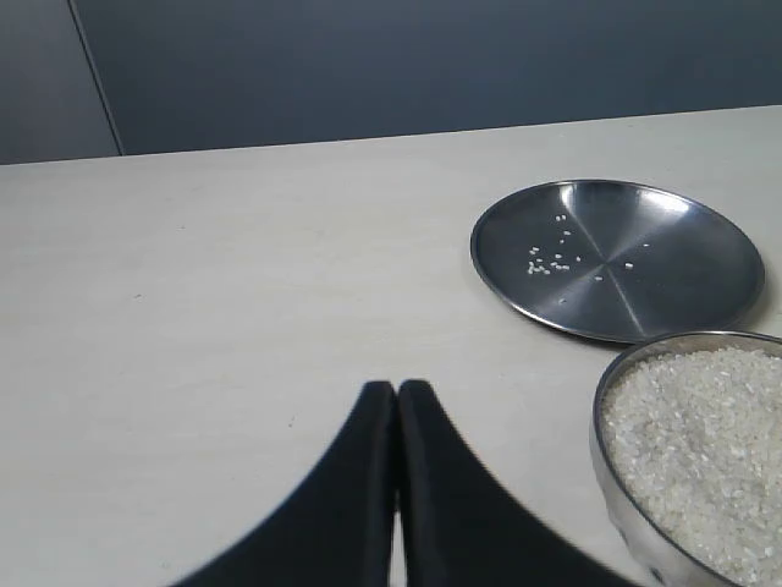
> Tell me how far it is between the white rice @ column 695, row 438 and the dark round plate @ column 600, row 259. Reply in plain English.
Roughly 21.1 centimeters.
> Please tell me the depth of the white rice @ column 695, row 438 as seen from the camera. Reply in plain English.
Looks like 26.2 centimeters.
